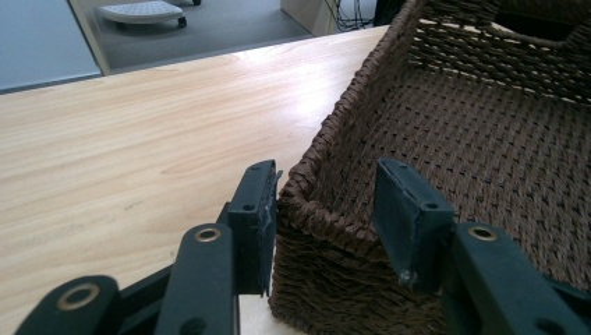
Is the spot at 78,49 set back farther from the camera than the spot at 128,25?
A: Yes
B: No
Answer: B
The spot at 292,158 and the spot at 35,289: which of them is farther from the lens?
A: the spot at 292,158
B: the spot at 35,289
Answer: A
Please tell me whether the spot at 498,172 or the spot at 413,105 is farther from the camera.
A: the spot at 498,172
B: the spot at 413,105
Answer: B
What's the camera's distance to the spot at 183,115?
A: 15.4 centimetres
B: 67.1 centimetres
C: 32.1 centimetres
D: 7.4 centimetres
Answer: C
